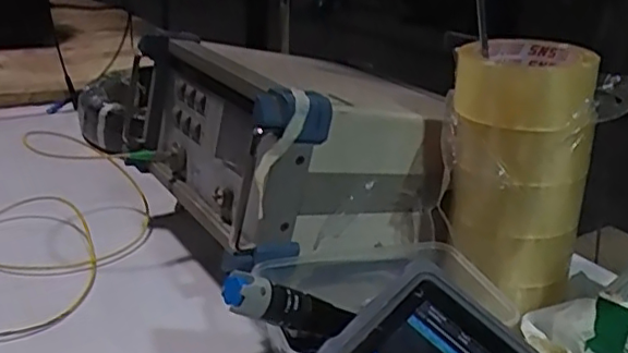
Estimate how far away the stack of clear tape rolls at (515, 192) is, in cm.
53.5
